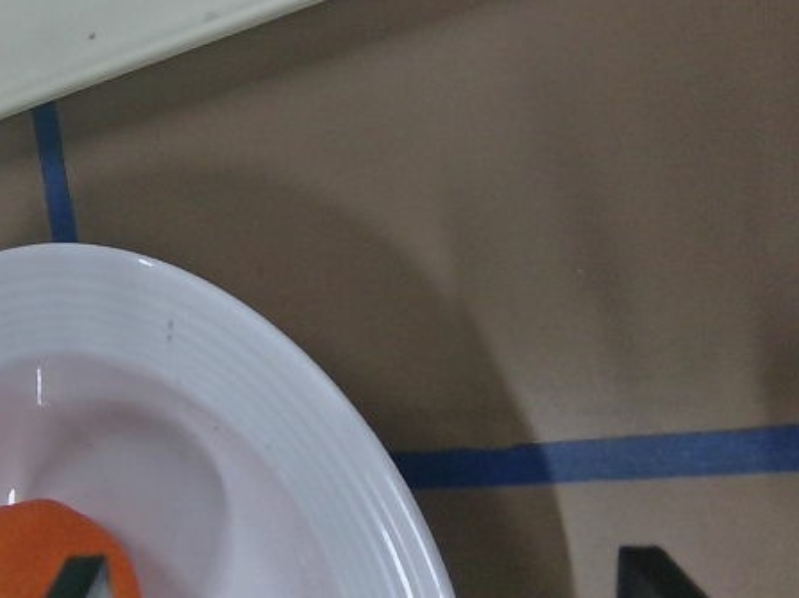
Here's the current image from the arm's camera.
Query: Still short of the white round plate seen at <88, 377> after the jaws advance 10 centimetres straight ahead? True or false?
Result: False.
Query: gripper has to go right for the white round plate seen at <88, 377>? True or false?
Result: False.
